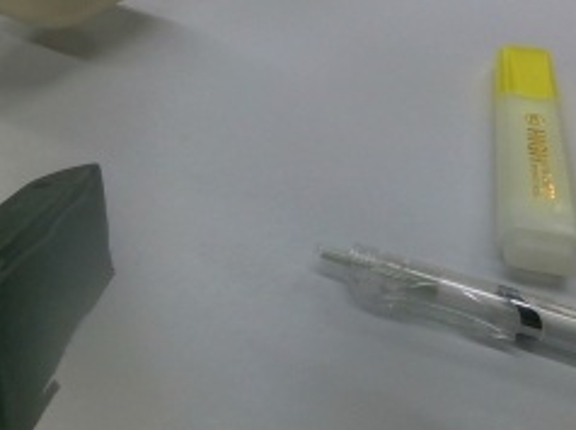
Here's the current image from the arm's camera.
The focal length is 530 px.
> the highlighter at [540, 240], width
~2.2 cm.
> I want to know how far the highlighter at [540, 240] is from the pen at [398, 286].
~4.5 cm.
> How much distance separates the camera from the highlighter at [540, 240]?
~15.7 cm.
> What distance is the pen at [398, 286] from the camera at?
~15.2 cm.
